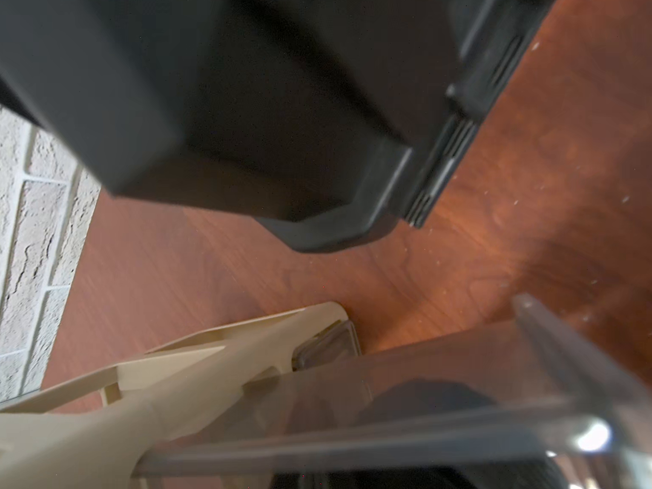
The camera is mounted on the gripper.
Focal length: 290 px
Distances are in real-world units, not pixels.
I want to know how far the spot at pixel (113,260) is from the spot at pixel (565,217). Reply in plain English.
The distance is about 0.458 m.
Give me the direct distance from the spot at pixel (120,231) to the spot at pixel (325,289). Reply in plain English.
Straight line: 0.298 m.
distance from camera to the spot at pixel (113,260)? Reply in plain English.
The depth is 0.366 m.
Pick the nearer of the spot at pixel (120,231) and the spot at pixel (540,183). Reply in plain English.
The nearer one is the spot at pixel (540,183).
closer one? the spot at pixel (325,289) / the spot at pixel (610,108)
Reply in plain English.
Closer: the spot at pixel (610,108)
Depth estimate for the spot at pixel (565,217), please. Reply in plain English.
Depth: 0.153 m.
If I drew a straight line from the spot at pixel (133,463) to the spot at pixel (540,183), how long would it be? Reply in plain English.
Looks like 0.205 m.
